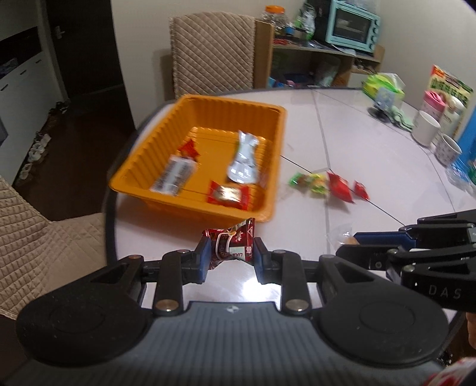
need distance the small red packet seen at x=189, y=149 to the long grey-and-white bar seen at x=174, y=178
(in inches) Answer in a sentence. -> Going straight from the small red packet seen at x=189, y=149 to the long grey-and-white bar seen at x=174, y=178 covers 3.0 inches.
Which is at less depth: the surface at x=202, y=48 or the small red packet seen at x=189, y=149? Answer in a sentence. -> Comparing how far the surface at x=202, y=48 and the small red packet seen at x=189, y=149 are from the camera, the nearer is the small red packet seen at x=189, y=149.
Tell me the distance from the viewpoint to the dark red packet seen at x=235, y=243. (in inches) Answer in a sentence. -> The camera sees the dark red packet seen at x=235, y=243 at a depth of 5.9 inches.
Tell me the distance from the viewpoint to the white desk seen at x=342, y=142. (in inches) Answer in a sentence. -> Relative to the camera, the white desk seen at x=342, y=142 sits at a depth of 18.0 inches.
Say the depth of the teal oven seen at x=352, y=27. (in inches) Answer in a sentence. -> The distance from the camera to the teal oven seen at x=352, y=27 is 38.5 inches.
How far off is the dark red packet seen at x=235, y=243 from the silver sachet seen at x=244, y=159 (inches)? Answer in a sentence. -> The 3D distance between the silver sachet seen at x=244, y=159 and the dark red packet seen at x=235, y=243 comes to 9.4 inches.
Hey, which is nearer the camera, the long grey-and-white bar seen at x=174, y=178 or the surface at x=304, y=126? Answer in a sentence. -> Of the long grey-and-white bar seen at x=174, y=178 and the surface at x=304, y=126, the lower depth value goes to the long grey-and-white bar seen at x=174, y=178.
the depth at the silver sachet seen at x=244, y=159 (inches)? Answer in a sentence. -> The z-distance from the camera to the silver sachet seen at x=244, y=159 is 14.6 inches.
